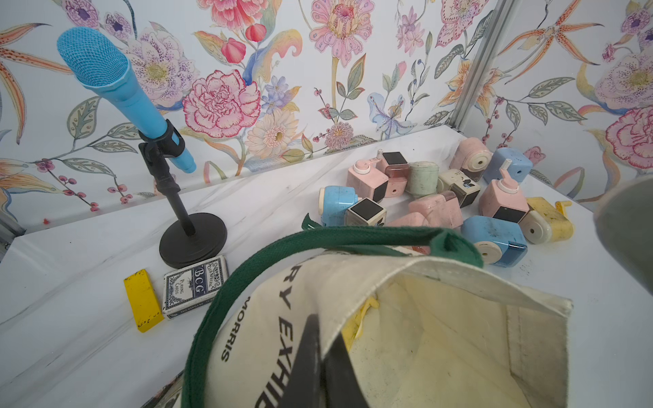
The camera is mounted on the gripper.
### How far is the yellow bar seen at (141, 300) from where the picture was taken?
Around 33.5 cm.

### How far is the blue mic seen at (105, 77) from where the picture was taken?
Around 22.2 cm.

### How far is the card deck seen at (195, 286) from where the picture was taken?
Around 34.5 cm.

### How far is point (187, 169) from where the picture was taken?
Around 39.7 cm.

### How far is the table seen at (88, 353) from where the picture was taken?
Around 29.8 cm.

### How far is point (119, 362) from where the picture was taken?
Around 29.2 cm.

